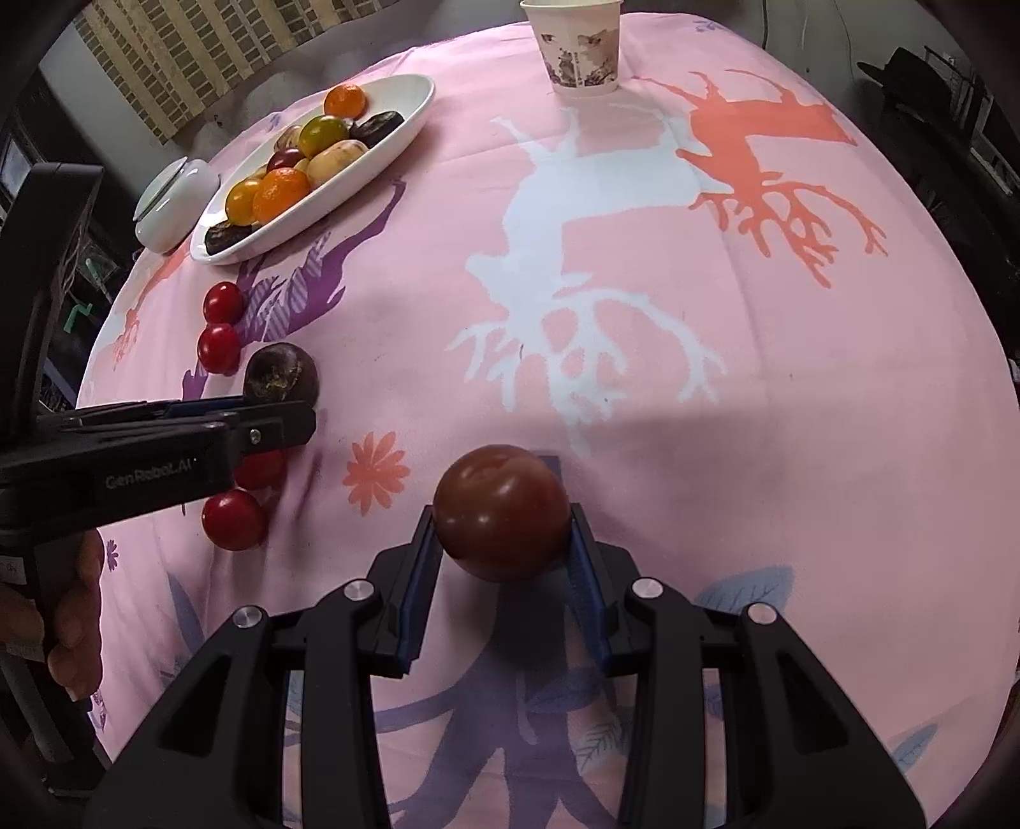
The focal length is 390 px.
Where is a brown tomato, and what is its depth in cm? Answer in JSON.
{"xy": [503, 513], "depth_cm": 9.6}
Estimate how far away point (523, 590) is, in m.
0.12
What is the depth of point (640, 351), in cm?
13.7
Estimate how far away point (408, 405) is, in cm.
15.8
